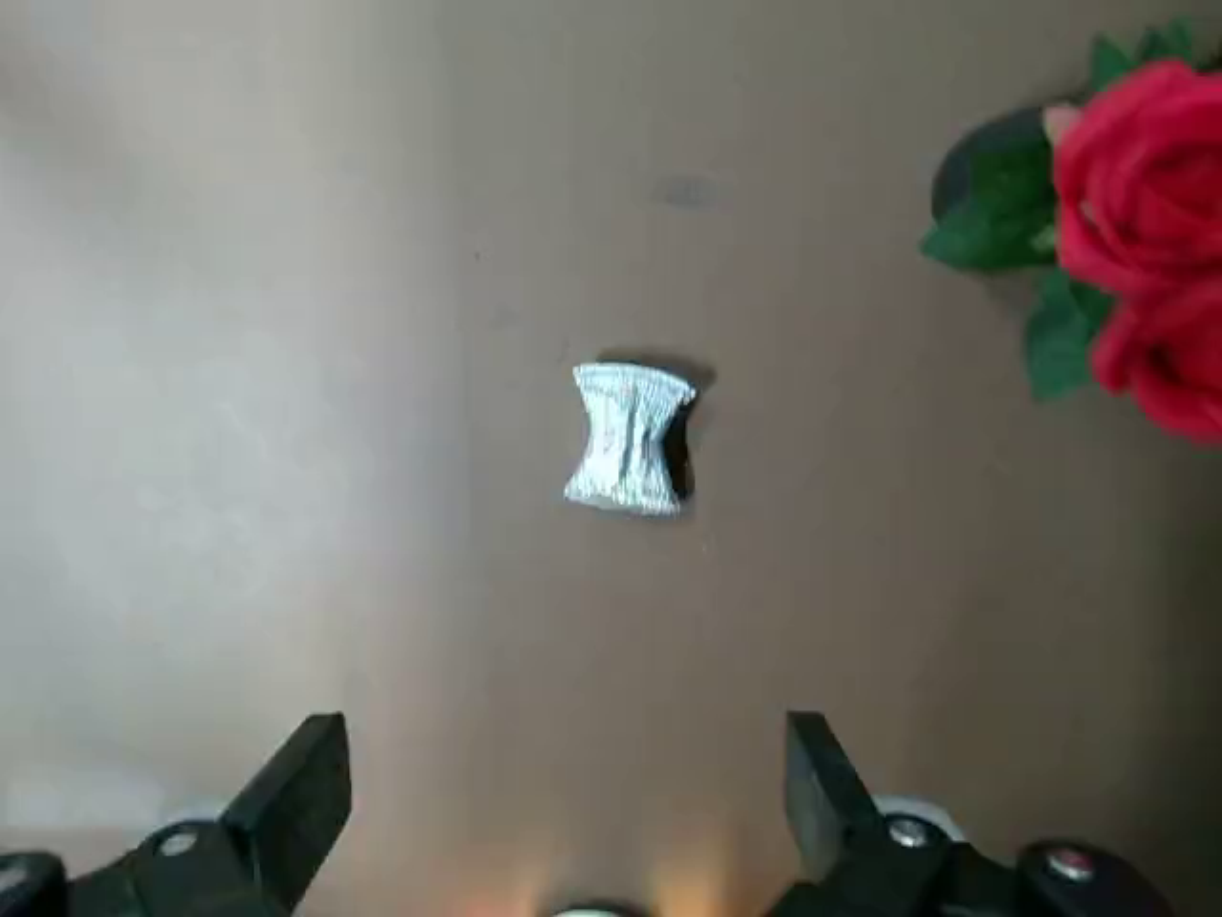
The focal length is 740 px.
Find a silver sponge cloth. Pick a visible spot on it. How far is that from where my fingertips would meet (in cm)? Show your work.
Where the fingertips would meet: pixel (573, 720), depth ≈ 15.6 cm
Silver sponge cloth: pixel (634, 402), depth ≈ 57.5 cm
Forward = object depth − fingertip depth = 57.5 − 15.6 = 41.9 cm
Right of the fingertips ≈ 2.5 cm
Down from the fingertips ≈ -10.1 cm
Total distance = √(forward² + right² + down²) = √(41.9² + 2.5² + (-10.1)²) = 43.2 cm
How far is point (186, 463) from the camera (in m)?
0.64
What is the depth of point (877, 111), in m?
0.52
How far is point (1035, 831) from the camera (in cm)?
68.2
